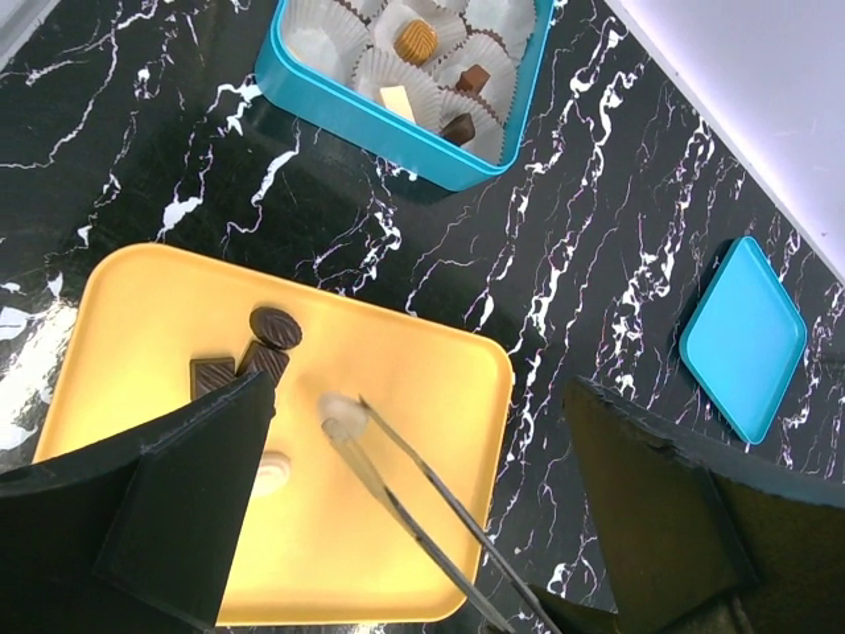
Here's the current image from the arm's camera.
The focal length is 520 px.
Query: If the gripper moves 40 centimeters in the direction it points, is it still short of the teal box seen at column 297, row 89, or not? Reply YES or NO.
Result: NO.
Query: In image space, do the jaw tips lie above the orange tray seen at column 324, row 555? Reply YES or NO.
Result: YES.
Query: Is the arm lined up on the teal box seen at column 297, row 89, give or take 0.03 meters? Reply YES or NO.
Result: NO.
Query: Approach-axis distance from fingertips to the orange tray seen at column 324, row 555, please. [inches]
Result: About 1.0 inches.
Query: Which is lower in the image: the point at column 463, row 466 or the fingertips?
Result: The point at column 463, row 466.
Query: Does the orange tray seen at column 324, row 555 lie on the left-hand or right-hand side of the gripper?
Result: Left.
